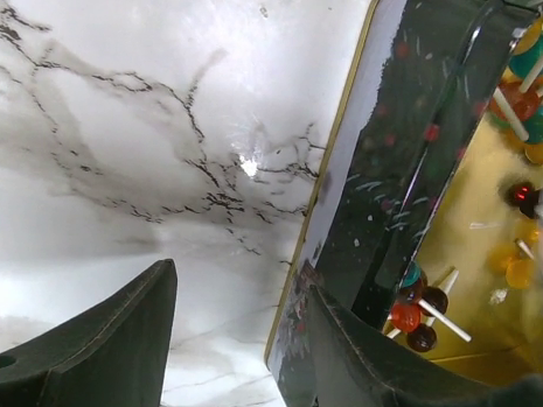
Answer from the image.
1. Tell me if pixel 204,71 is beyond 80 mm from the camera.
Yes
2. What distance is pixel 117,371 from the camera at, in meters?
0.087 m
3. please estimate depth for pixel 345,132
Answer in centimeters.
15.0 cm
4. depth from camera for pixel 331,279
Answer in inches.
6.0 in
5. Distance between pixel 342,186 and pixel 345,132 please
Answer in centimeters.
1.7 cm
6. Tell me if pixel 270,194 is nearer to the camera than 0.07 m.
No
